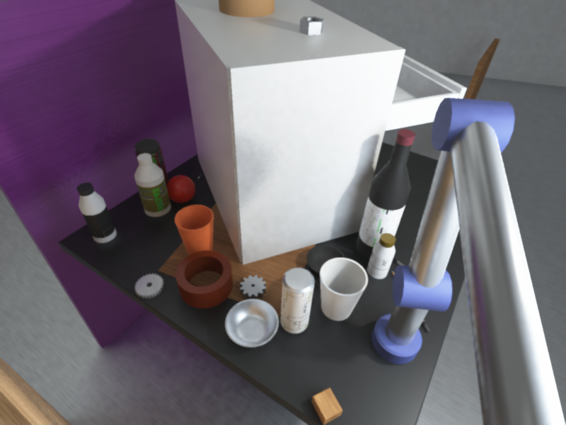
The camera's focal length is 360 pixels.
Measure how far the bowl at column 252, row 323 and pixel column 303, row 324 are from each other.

3.9 in

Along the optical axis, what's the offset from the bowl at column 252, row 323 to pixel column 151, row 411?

17.4 in

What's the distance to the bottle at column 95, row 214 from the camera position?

30.0 in

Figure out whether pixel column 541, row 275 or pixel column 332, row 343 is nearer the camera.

pixel column 332, row 343

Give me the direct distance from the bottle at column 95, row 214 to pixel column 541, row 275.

70.0 in

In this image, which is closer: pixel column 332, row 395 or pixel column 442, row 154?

pixel column 442, row 154

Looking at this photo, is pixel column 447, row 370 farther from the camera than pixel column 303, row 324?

yes

